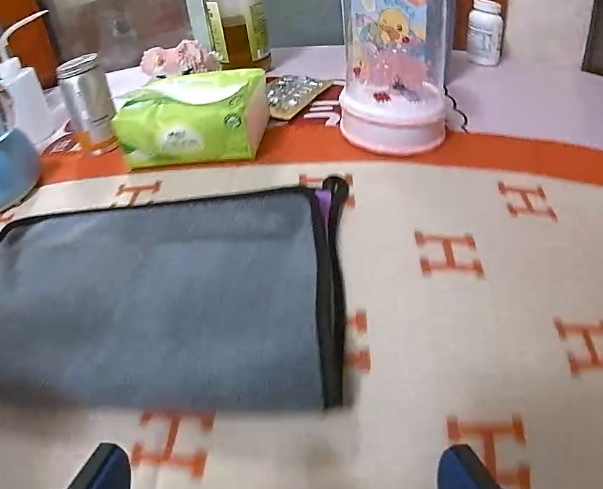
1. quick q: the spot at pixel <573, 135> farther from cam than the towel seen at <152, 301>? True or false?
True
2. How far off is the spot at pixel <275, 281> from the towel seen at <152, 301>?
The distance from the towel seen at <152, 301> to the spot at pixel <275, 281> is 3.3 inches.
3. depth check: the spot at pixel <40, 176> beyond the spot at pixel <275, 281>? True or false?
True
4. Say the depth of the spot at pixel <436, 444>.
Seen from the camera, the spot at pixel <436, 444> lies at a depth of 8.3 inches.
